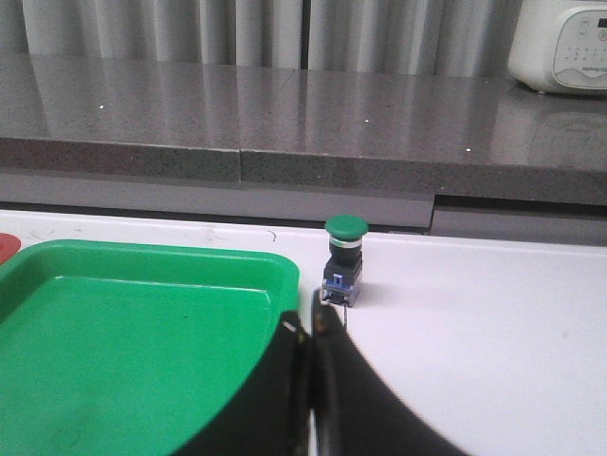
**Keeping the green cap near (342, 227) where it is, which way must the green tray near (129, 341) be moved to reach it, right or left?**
right

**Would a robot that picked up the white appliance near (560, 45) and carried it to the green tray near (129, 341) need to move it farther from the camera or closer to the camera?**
closer

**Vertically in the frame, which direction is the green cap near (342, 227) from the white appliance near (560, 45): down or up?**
down

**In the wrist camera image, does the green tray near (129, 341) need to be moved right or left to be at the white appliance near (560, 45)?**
right

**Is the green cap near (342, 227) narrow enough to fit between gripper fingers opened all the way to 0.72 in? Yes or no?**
no

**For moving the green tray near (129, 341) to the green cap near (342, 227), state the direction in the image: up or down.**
up

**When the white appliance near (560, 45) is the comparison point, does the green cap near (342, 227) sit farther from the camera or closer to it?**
closer

